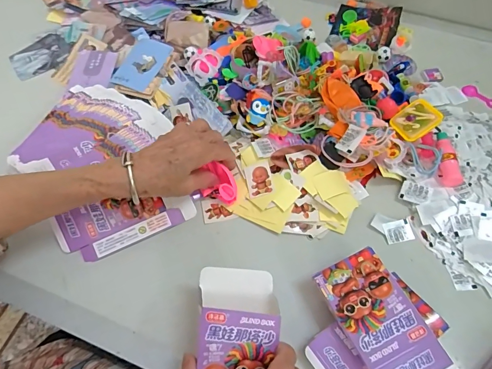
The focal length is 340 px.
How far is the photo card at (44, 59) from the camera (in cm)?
51.8
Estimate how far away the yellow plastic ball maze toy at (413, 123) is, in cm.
39.9
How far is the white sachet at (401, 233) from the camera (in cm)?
38.2
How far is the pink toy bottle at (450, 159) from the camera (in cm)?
39.5
